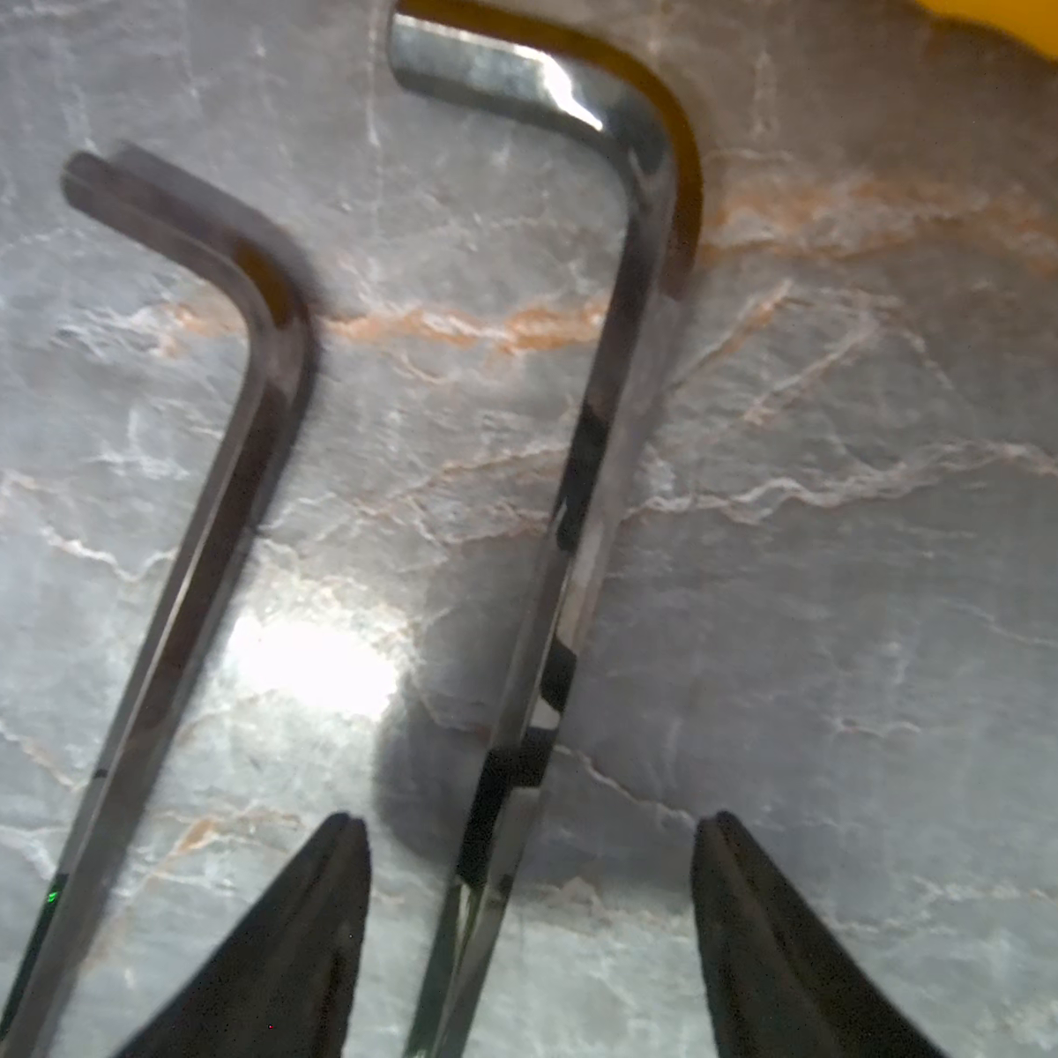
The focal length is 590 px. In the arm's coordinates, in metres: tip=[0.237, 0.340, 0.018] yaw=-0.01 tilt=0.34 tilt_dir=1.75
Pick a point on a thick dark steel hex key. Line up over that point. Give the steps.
Thick dark steel hex key: pixel (105, 189)
Where the gripper would land: (526, 836)
Error right in the image: about -0.066 m
Error up in the image: about 0.096 m
Image right, in the arm's axes = (cos(yaw), sin(yaw)) = (cos(-0.01), sin(-0.01)) = (1.000, -0.010)
Image up, in the arm's axes = (-sin(yaw), cos(yaw)) = (0.010, 1.000)
Move = error right * image right + error up * image up = -0.066 * (1.000, -0.010) + 0.096 * (0.010, 1.000) = (-0.065, 0.097) m
Target = tip + move = (0.237, 0.340) + (-0.065, 0.097) = (0.172, 0.437) m
Distance to move = sqrt((-0.065)^2 + 0.097^2) = 0.117 m
Lined up before moving (within 0.02 m)? 0.117 >= 0.02, so no
